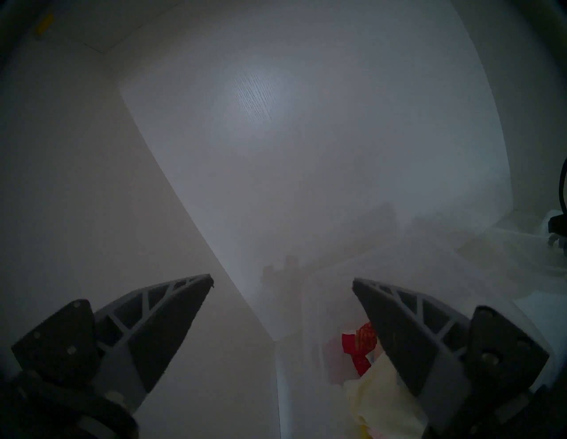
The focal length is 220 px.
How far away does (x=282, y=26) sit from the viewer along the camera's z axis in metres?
0.432

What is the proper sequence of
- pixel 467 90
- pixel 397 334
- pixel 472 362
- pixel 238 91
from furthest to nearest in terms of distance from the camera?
1. pixel 467 90
2. pixel 238 91
3. pixel 397 334
4. pixel 472 362

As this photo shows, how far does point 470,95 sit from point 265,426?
3.222 feet

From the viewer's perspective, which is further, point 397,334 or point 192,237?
point 192,237

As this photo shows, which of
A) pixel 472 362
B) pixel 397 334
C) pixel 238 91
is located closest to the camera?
pixel 472 362

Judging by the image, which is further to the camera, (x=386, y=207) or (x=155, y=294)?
(x=386, y=207)

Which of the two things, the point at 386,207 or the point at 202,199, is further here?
the point at 386,207

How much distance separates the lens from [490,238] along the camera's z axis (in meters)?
0.585

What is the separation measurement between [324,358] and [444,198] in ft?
1.824

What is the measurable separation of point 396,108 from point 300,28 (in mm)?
301

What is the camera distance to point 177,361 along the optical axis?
0.279 metres

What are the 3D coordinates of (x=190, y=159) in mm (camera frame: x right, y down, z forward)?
(-215, -140, 494)

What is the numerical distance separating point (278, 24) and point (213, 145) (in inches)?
12.51

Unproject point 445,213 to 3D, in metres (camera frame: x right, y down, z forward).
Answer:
(0.488, -0.014, 0.595)

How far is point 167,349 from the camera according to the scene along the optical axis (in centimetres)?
7.4

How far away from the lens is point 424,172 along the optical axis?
55.6 cm

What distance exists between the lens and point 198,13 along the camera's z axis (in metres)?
0.403

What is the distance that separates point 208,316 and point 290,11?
693mm

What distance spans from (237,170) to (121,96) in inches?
13.03

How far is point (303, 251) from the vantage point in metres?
0.586

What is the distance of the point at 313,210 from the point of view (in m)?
0.557

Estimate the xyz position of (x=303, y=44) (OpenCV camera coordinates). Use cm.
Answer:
(5.0, -40.0, 44.8)

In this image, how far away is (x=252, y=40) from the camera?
17.15 inches
